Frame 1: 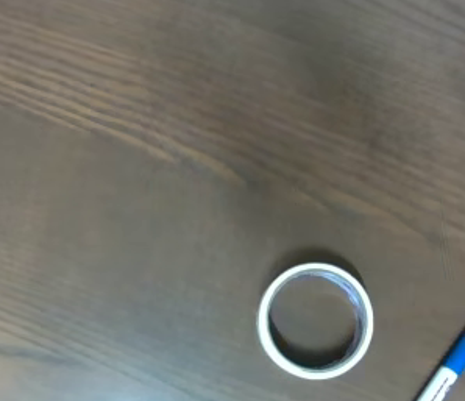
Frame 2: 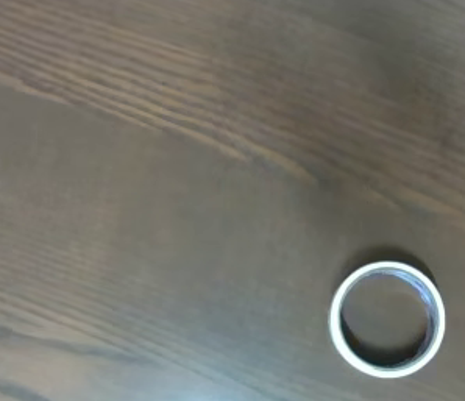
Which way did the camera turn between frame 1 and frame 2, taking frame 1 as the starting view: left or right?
left

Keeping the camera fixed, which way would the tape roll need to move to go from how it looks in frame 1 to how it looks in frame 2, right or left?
right

